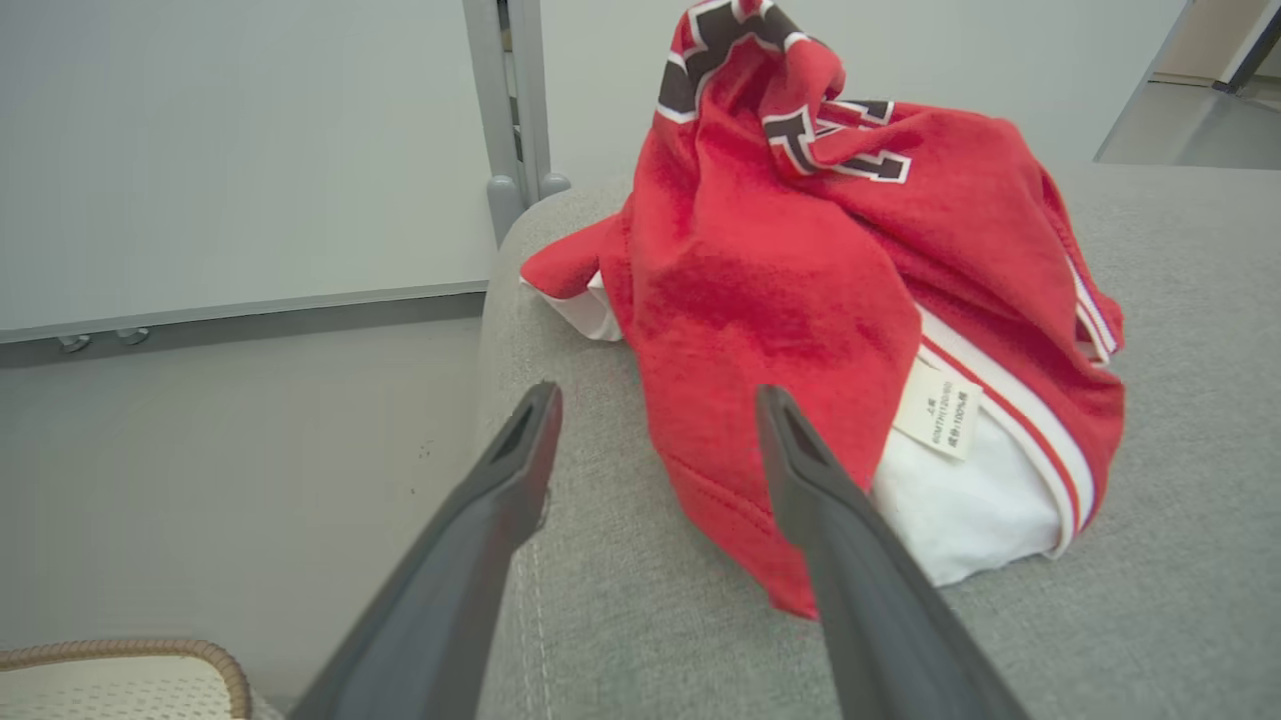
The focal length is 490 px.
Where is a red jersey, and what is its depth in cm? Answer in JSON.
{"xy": [782, 301], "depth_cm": 13.9}
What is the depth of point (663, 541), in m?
0.17
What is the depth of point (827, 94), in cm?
15.7
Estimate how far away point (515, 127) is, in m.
0.61
